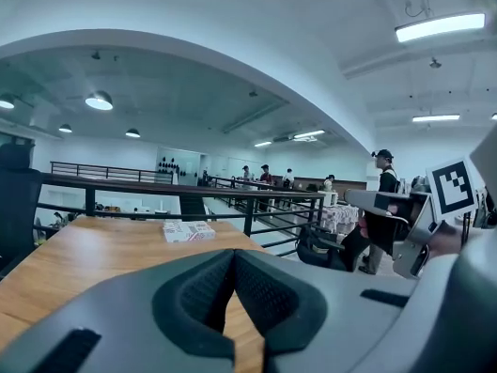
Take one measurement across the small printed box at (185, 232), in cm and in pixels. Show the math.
Physical size ≈ 27.3 cm
Endpoints: (163, 232), (214, 232)
Apparent size = 214 - 163 = 51 px
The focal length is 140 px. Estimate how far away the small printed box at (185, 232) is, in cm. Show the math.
Depth = focal length · physical size / apparent size = 140 · 27.3 / 51 = 74.9 cm
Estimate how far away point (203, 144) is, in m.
7.70
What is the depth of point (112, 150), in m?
5.99
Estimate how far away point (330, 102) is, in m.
2.54
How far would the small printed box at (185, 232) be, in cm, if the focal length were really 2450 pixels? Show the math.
Depth = focal length · physical size / apparent size = 2450 · 27.3 / 51 = 1311.5 cm
